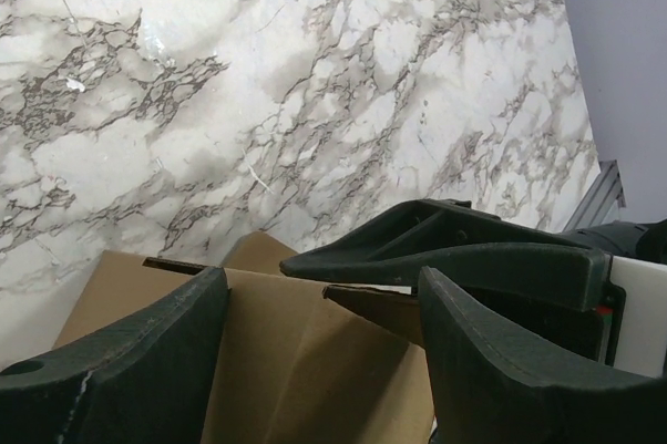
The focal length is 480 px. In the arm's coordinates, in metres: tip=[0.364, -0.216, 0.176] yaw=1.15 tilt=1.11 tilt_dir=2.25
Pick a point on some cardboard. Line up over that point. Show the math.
Cardboard: pixel (318, 411)
Going straight down, the gripper lands at: (131, 261)
Offset right in the picture ~ -0.015 m, ignoring height (the point only appears right of the landing spot because of the viewpoint)
Offset up in the picture ~ -0.033 m
Picture right, in the arm's axes = (cos(yaw), sin(yaw)) = (cos(1.15), sin(1.15)) = (0.408, 0.913)
Picture up, in the arm's axes = (-sin(yaw), cos(yaw)) = (-0.913, 0.408)
Move = offset right * picture right + offset up * picture up = -0.015 * (0.408, 0.913) + (-0.033) * (-0.913, 0.408) = (0.024, -0.027) m
Target = tip + move = (0.364, -0.216) + (0.024, -0.027) = (0.388, -0.243) m
Distance to move = sqrt(0.024**2 + (-0.027)**2) = 0.036 m
Lined up already (within 0.02 m)? 0.036 >= 0.02, so no
